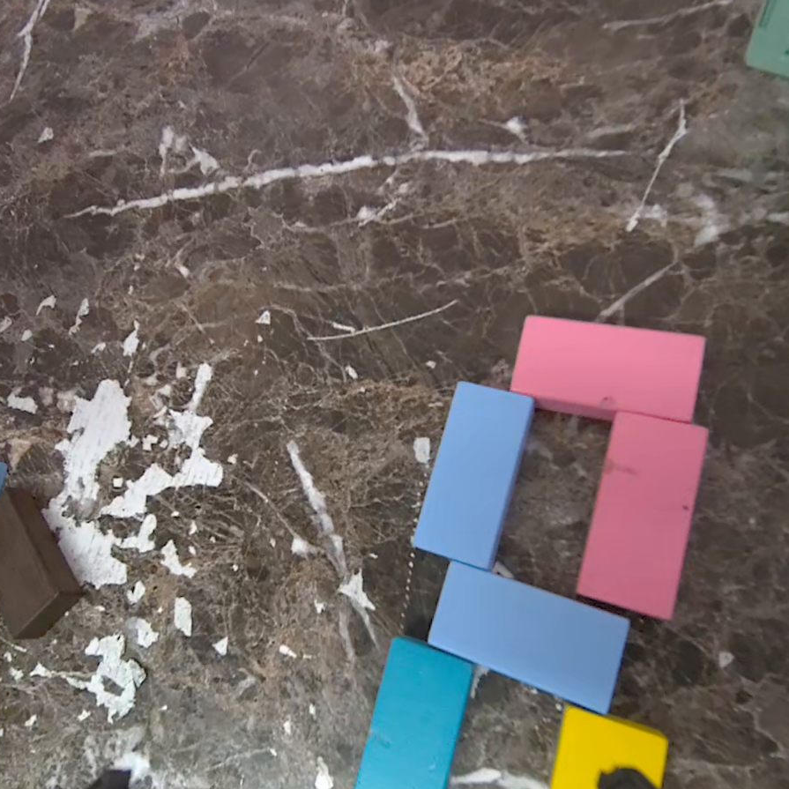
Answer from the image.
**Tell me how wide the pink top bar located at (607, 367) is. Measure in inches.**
1.2in.

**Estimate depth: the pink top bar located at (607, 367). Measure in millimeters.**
208mm.

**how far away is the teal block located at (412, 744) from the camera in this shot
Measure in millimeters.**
202mm.

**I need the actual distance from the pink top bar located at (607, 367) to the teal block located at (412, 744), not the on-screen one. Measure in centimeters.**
13.9cm.

